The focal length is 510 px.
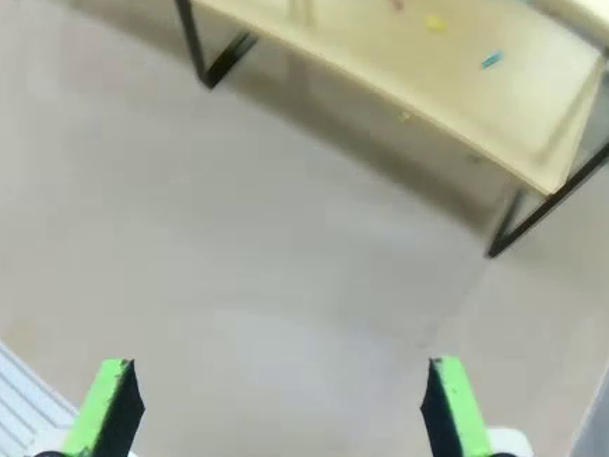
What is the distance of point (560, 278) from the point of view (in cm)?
53.7

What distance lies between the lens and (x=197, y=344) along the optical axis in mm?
509

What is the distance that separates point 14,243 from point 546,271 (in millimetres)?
632

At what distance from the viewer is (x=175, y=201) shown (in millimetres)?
561

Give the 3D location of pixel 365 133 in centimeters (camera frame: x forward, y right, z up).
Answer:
(59.1, 7.3, 11.3)

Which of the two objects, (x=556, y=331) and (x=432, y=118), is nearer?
(x=432, y=118)

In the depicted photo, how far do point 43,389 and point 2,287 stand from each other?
18.3 cm

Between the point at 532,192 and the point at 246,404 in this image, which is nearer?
the point at 532,192

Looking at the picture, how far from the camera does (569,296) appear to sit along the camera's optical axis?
530 mm

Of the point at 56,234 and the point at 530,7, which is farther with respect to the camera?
the point at 56,234

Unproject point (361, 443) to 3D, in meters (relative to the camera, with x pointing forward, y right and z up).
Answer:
(0.479, 0.060, -0.217)

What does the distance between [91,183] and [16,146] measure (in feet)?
0.450

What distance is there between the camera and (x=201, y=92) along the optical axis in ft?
1.995

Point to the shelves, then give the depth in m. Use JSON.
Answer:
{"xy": [440, 31], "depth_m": 0.445}

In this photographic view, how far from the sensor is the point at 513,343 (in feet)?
1.684

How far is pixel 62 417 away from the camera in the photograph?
0.606m

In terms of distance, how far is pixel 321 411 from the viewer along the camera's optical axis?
1.605ft

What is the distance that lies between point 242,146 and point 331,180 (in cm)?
11.3
